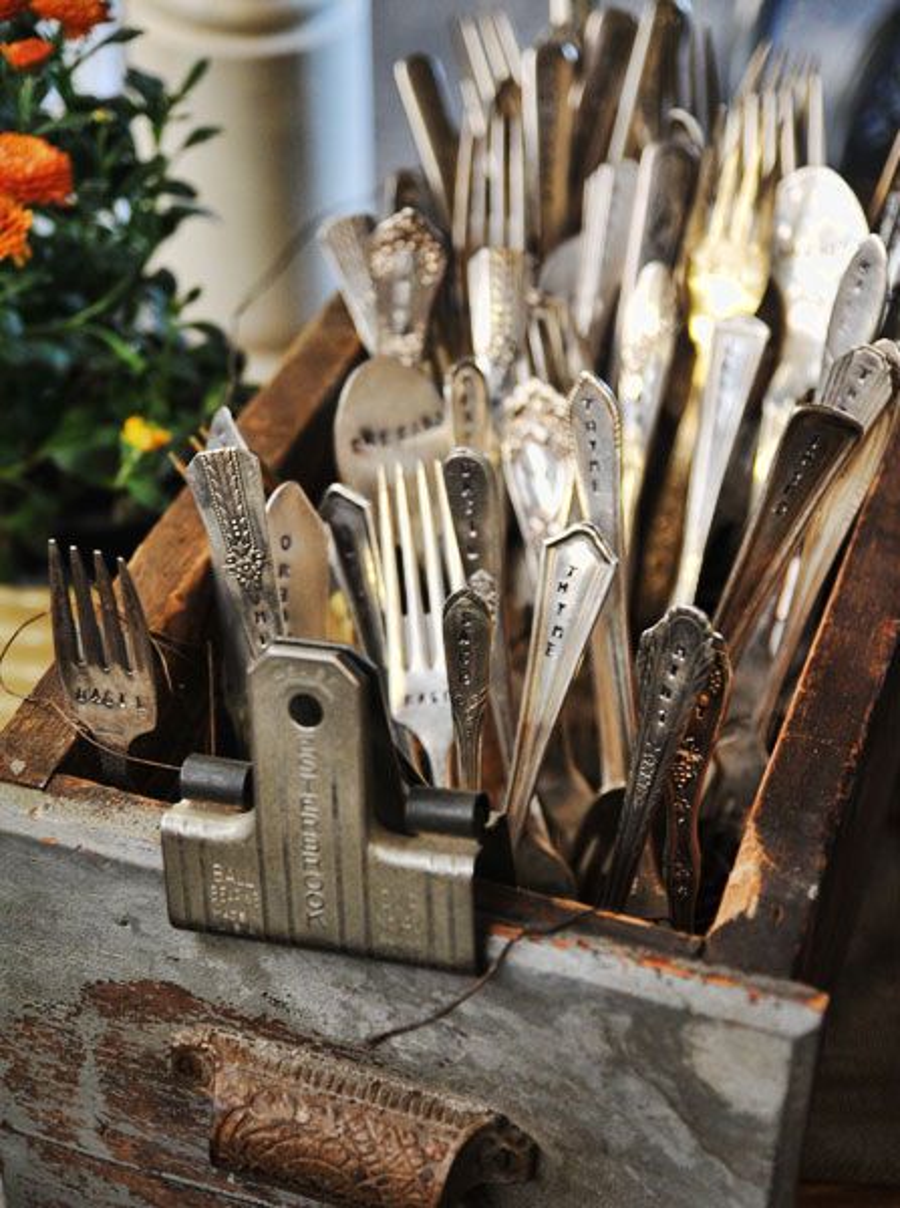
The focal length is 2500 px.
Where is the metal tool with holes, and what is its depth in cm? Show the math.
Position in the image: (325, 824)
Endpoints: (248, 679), (462, 965)
Span in pixels = √((462 − 248)² + (965 − 679)²) = 357 px
Actual span ≈ 8.0 cm
Depth = focal length × actual span ÷ span in pixels = 2500 × 8.0 ÷ 357 = 56.0 cm
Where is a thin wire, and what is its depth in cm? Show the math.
Position in the image: (480, 979)
Endpoints: (367, 1047), (594, 907)
Span in pixels = √((594 − 367)² + (1047 − 907)²) = 267 px
Actual span ≈ 6.0 cm
Depth = focal length × actual span ÷ span in pixels = 2500 × 6.0 ÷ 267 = 56.2 cm
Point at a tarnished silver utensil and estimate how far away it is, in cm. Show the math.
Position in the image: (556, 649)
Endpoints: (512, 838), (588, 524)
Span in pixels = √((588 − 512)² + (838 − 524)²) = 323 px
Actual span ≈ 7.9 cm
Depth = focal length × actual span ÷ span in pixels = 2500 × 7.9 ÷ 323 = 61.1 cm
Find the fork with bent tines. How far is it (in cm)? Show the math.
Position in the image: (415, 607)
Endpoints: (419, 462), (435, 784)
Span in pixels = √((435 − 419)² + (784 − 462)²) = 322 px
Actual span ≈ 8.7 cm
Depth = focal length × actual span ÷ span in pixels = 2500 × 8.7 ÷ 322 = 67.5 cm
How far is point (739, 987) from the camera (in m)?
0.545
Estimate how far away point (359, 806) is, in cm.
55.3
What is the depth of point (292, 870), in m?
0.563
